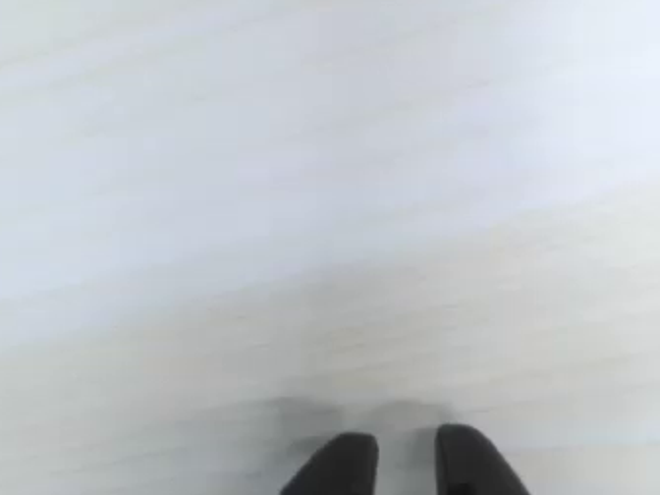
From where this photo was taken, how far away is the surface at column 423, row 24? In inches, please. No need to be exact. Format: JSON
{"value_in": 5}
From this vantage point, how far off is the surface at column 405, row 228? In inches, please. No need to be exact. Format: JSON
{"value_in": 5}
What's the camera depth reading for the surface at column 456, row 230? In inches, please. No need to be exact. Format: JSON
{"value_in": 5}
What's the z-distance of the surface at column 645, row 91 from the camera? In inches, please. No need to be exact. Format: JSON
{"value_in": 5}
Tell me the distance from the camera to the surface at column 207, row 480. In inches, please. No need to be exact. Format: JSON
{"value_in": 5}
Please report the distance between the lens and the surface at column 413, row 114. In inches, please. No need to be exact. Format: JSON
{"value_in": 5}
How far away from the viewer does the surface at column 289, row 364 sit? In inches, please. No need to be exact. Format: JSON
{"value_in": 5}
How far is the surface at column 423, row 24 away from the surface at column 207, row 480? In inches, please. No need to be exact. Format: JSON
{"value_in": 4}
